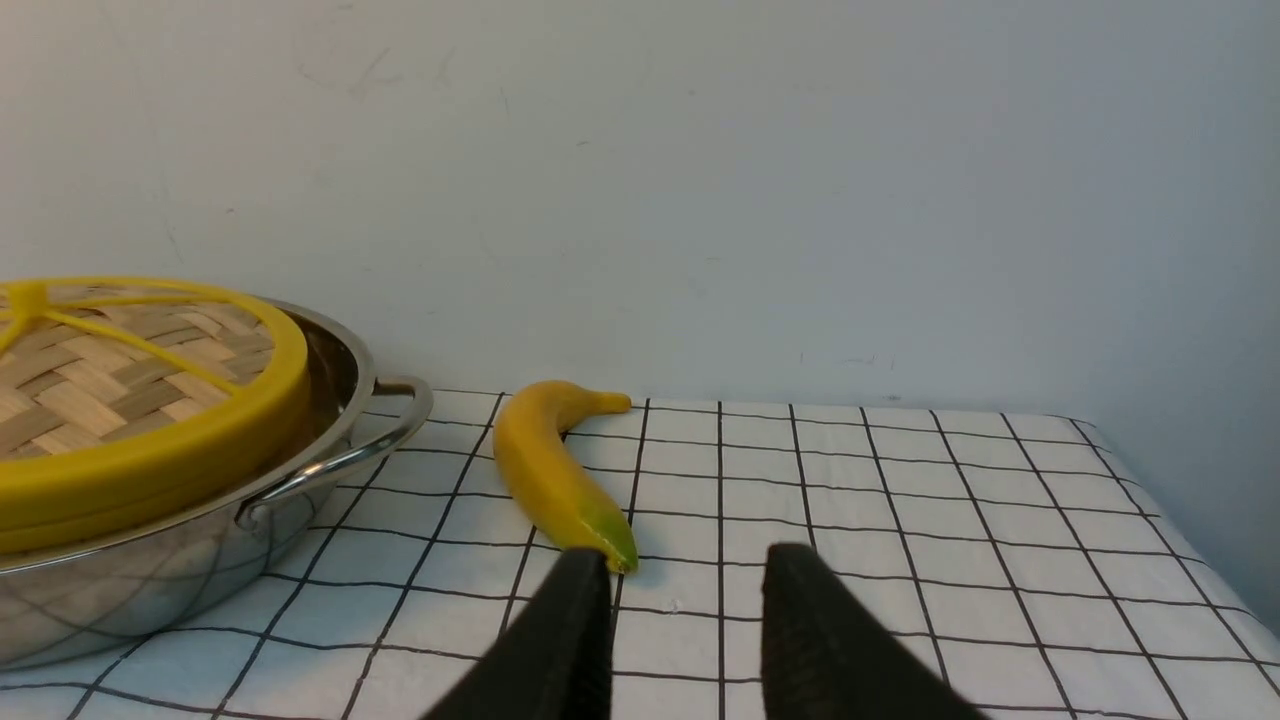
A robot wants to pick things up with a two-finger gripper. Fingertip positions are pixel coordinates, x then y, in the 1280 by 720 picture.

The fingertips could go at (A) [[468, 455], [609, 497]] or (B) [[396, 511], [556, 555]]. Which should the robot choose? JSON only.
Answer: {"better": "A", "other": "finger_hits_object"}

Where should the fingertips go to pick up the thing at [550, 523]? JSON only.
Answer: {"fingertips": [[463, 458], [593, 469]]}

